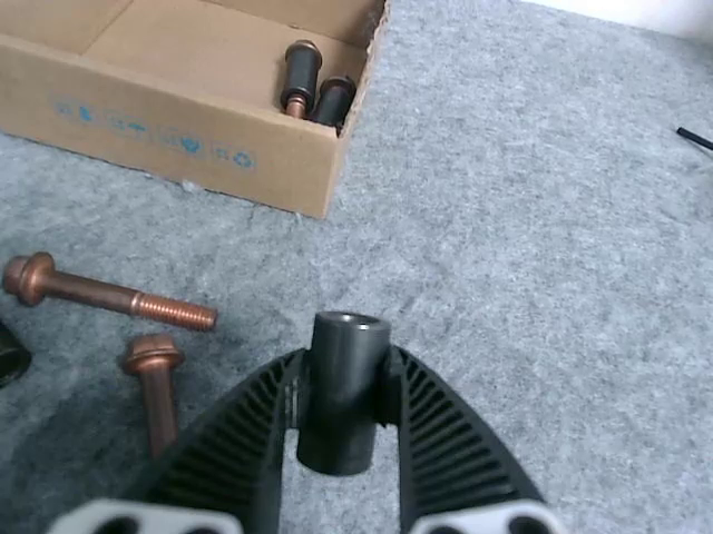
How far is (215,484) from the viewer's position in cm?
8.2

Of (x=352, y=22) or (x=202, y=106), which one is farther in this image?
(x=352, y=22)

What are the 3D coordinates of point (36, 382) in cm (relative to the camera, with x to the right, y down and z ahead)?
(-11.4, 3.9, 17.2)

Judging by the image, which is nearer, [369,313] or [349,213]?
[369,313]

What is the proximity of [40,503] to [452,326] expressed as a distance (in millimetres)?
157

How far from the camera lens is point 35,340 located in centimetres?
18.0

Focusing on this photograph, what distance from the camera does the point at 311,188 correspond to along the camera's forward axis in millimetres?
218

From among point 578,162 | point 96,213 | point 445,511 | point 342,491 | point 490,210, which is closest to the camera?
point 445,511

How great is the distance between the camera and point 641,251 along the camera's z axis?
0.26 m

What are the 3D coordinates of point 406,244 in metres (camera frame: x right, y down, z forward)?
(0.017, -0.011, 0.235)

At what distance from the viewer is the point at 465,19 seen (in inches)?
14.26

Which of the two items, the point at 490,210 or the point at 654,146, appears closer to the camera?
the point at 490,210

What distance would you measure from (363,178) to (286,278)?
0.07 meters

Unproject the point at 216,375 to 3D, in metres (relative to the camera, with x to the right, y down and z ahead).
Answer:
(-0.056, 0.040, 0.184)

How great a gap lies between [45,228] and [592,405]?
9.24 inches

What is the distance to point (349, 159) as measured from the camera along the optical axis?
26.1 cm

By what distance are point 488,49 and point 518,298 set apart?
20.1cm

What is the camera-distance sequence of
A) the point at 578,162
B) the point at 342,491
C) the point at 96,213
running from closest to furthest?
the point at 342,491, the point at 96,213, the point at 578,162

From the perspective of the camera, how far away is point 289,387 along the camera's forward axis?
11.0cm

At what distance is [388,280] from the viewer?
0.22 m

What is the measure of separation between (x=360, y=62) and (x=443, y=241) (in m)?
0.14

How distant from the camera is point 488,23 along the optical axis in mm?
365

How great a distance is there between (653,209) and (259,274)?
21.9 cm
